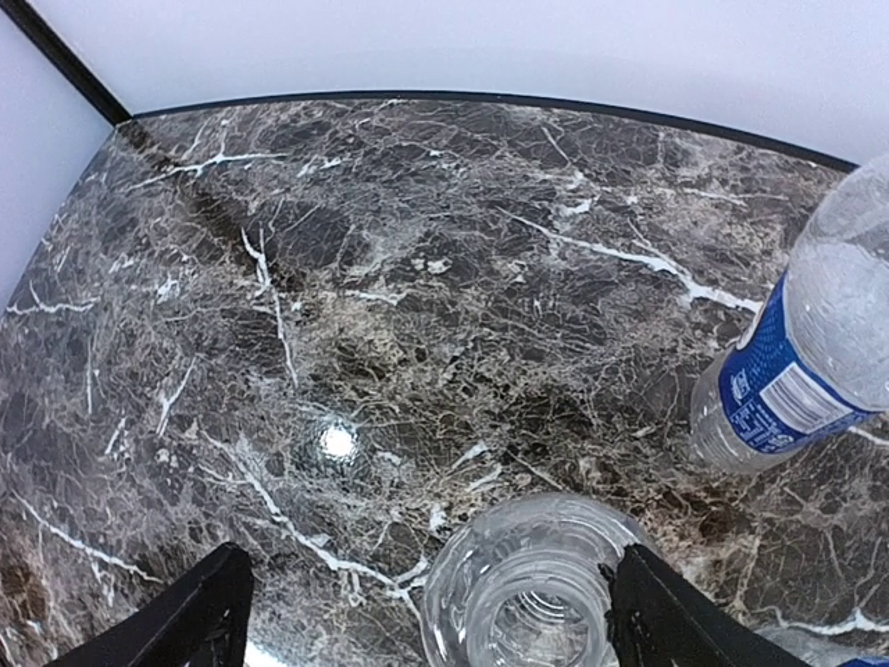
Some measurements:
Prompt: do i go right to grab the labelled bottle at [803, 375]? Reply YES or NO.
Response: YES

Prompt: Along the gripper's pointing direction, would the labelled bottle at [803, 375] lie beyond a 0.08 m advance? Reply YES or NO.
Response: NO

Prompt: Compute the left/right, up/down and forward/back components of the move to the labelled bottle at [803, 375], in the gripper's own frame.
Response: right 0.111 m; up 0.028 m; forward 0.034 m

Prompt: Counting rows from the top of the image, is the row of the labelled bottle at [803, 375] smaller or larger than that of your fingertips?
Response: smaller

